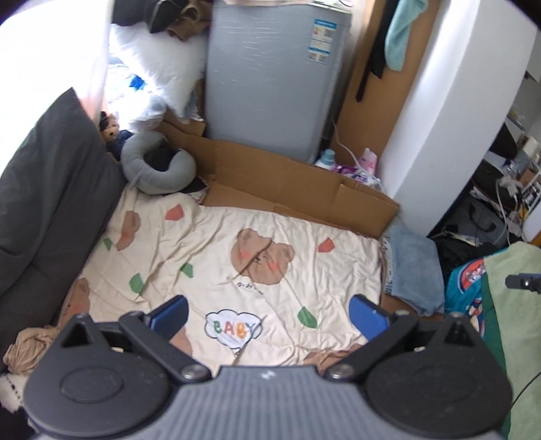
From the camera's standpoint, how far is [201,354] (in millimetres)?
612

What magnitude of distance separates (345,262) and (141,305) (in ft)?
2.299

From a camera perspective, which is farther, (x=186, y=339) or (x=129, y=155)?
(x=129, y=155)

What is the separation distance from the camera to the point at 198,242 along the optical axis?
83.2cm

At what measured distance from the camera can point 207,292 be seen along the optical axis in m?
0.737

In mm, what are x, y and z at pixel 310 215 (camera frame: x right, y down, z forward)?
(175, -94, 1011)

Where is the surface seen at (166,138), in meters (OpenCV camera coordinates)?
(-0.413, -0.407, 0.904)

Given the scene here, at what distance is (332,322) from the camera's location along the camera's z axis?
73.0cm

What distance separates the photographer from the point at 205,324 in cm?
67.2

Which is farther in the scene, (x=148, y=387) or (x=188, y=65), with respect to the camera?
(x=188, y=65)

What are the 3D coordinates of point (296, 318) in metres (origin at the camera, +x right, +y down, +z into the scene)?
(0.084, 0.240, 0.726)

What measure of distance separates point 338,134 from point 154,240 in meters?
0.887

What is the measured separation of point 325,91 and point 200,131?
492 millimetres

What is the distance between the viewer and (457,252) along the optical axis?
2.590ft

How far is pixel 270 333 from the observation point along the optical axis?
68.1 centimetres

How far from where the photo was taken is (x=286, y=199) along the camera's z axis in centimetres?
101.1

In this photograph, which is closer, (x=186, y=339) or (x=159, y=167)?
(x=186, y=339)

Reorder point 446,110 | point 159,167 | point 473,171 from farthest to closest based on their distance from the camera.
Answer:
point 159,167 → point 473,171 → point 446,110

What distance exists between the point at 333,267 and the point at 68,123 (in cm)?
100.7

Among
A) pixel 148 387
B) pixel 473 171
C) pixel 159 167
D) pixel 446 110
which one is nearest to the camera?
pixel 148 387

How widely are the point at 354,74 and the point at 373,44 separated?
16.1cm

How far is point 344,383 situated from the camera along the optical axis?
56 millimetres

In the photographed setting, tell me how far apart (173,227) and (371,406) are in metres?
0.858
